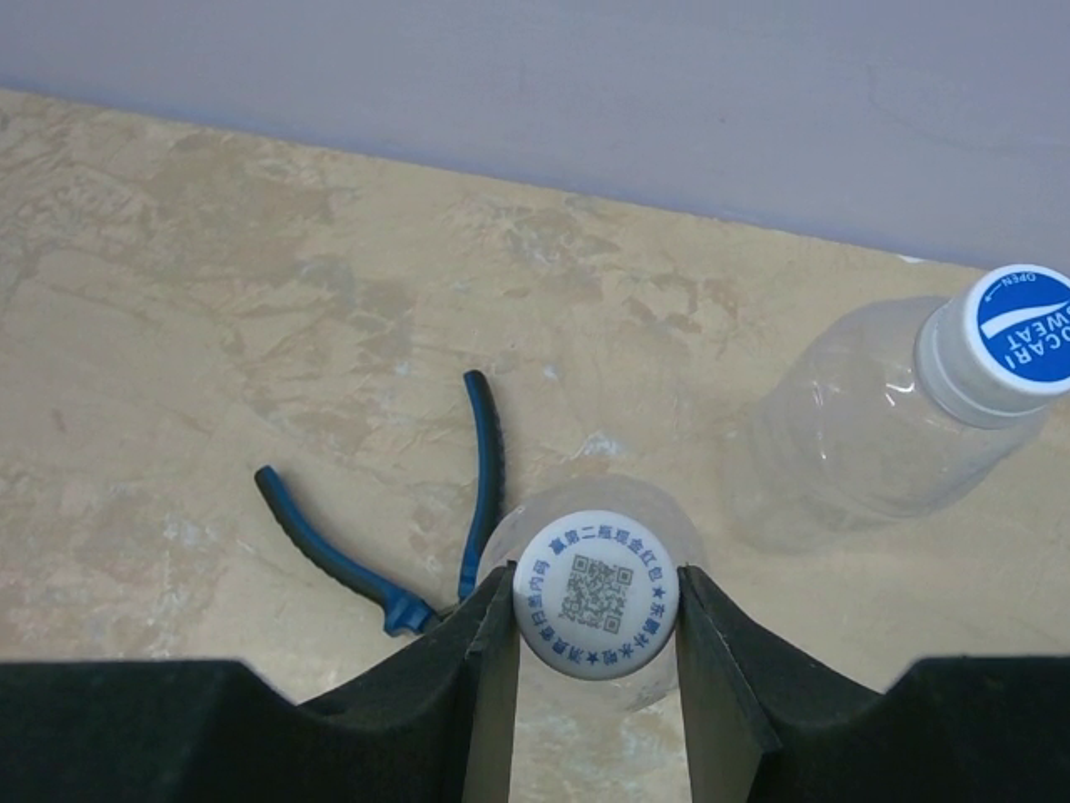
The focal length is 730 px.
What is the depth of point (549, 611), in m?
0.123
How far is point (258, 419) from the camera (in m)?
0.365
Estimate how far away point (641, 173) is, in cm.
38.9
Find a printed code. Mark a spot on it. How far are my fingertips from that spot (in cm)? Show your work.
Where the fingertips would meet: pixel (599, 589), depth ≈ 14.6 cm
Printed code: pixel (596, 593), depth ≈ 12.3 cm
Ahead = object depth - fingertip depth = 12.3 - 14.6 = -2.3 cm
Right of the fingertips ≈ 0.0 cm
Down from the fingertips ≈ -0.5 cm
Distance = √(ahead² + right² + down²) = √((-2.3)² + 0.0² + (-0.5)²) = 2.4 cm
